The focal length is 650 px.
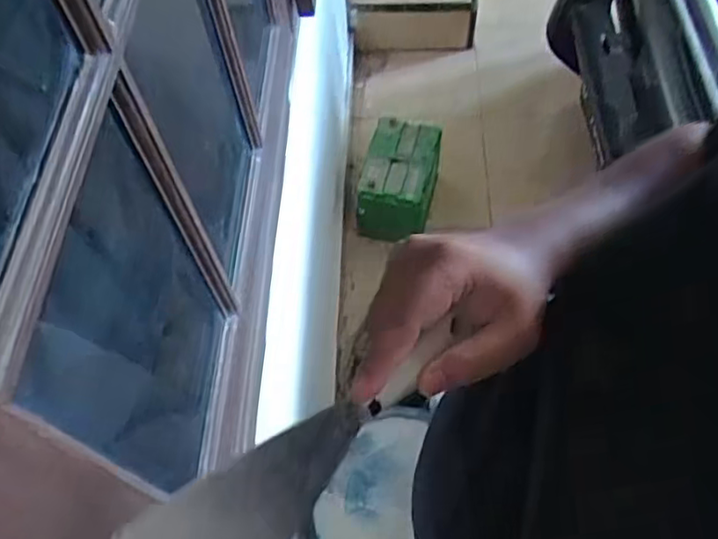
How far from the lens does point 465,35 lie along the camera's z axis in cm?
195.6

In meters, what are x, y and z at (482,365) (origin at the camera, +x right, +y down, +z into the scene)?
(0.064, 0.049, 0.332)

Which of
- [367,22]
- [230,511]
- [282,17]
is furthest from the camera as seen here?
[367,22]

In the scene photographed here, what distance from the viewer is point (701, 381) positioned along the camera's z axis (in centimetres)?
42.8

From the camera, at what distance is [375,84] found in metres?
1.76

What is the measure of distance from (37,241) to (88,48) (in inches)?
4.94

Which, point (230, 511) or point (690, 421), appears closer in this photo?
point (230, 511)

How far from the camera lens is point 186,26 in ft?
2.19

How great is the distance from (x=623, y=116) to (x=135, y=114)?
3.659ft

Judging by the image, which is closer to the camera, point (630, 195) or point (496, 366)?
point (496, 366)

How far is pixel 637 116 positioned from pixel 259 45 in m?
0.76

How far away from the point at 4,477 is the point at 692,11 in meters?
1.09

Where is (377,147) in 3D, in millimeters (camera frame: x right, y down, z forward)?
(46, -291, 1552)

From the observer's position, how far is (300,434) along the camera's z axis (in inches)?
12.05

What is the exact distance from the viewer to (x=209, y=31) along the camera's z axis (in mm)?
652

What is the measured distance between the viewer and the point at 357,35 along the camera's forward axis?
183.4 centimetres

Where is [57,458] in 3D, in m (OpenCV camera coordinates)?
(-0.155, 0.097, 0.337)

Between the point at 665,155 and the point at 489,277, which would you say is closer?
the point at 489,277

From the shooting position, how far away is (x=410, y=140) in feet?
5.22

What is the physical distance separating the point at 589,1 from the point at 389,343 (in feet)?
4.60

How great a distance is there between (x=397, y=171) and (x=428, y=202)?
0.13 m

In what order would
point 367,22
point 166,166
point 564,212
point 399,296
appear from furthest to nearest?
point 367,22, point 166,166, point 564,212, point 399,296

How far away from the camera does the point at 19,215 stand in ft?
1.05
